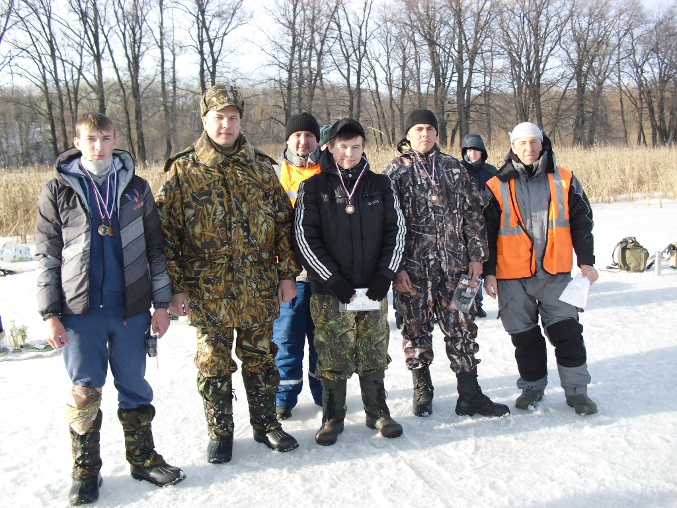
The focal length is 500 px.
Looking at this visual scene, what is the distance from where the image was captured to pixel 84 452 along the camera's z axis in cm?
246

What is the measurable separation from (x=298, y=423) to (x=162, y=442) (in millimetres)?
834

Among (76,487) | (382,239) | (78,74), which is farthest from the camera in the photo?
(78,74)

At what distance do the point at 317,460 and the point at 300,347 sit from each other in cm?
82

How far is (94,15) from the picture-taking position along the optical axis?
27.5 m

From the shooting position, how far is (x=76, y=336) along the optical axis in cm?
238

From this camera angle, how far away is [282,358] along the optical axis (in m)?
3.37

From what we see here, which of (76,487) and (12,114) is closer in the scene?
(76,487)

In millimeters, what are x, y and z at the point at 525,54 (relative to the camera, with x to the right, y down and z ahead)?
(12711, -13518, 33781)

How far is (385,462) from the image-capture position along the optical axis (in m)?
2.73

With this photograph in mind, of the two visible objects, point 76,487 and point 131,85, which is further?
point 131,85

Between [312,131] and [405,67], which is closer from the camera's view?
[312,131]

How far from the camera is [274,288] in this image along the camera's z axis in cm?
288

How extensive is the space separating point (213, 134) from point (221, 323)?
1023 millimetres

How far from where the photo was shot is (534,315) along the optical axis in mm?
3359

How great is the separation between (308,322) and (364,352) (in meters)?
0.60

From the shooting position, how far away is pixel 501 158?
1453cm

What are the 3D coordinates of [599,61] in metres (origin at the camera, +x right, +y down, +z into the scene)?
(18.36, -13.48, 34.97)

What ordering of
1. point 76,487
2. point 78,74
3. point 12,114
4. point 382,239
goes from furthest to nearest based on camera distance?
point 12,114, point 78,74, point 382,239, point 76,487

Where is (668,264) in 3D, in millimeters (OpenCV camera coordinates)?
(4621, 144, 6984)

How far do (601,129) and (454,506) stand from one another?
127 ft

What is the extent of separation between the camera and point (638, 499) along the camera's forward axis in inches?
91.9

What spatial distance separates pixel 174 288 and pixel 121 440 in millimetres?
1080
